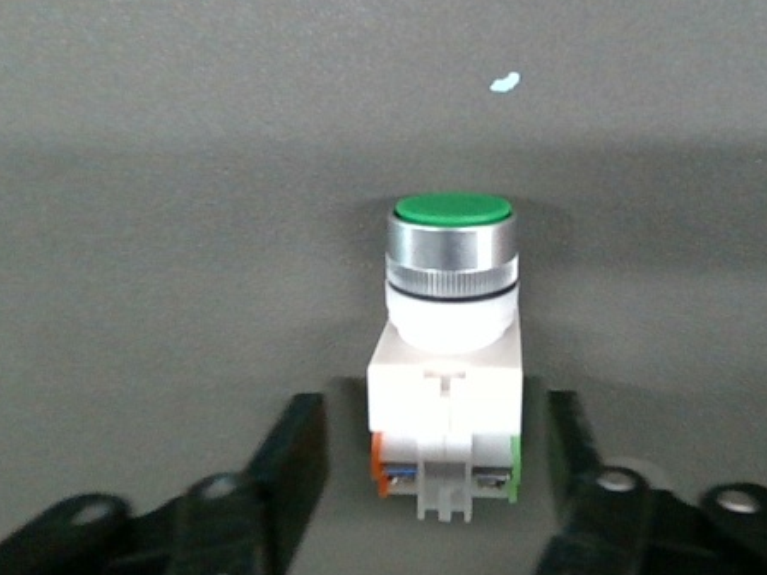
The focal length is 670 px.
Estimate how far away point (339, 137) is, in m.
0.15
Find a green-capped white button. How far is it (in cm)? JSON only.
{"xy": [449, 351], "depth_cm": 13.2}
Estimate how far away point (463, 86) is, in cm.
14.9
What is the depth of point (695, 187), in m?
0.15
